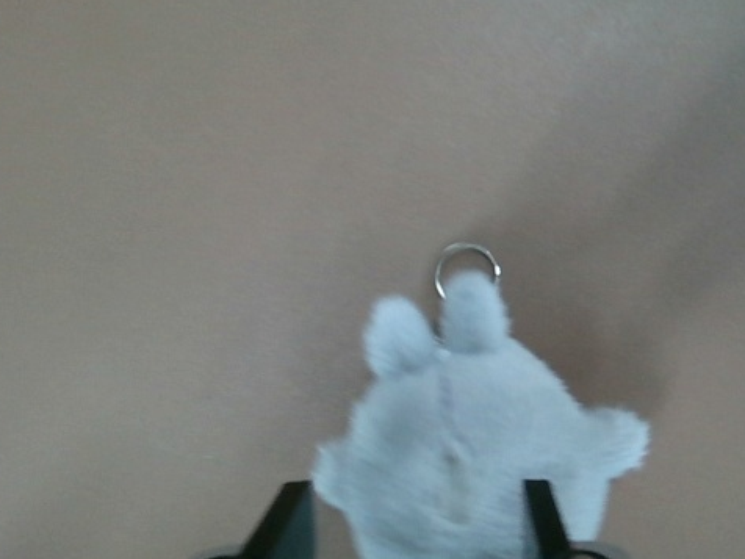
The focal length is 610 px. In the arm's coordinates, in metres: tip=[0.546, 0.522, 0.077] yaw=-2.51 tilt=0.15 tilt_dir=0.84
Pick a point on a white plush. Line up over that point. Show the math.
White plush: pixel (468, 442)
Spot straight below the gripper: (426, 481)
Gap right in the picture: about 0.012 m
Gap up in the picture: about 0.011 m
Picture right, in the arm's axes = (cos(yaw), sin(yaw)) = (cos(-2.51), sin(-2.51)) = (-0.807, -0.590)
Picture up, in the arm's axes = (-sin(yaw), cos(yaw)) = (0.590, -0.807)
Move = gap right * picture right + gap up * picture up = 0.012 * (-0.807, -0.590) + 0.011 * (0.590, -0.807) = (-0.003, -0.016) m
Target = tip + move = (0.546, 0.522) + (-0.003, -0.016) = (0.543, 0.506) m
Distance to move = sqrt((-0.003)^2 + (-0.016)^2) = 0.016 m
Lined up before moving (within 0.02 m)? 0.016 < 0.02, so yes
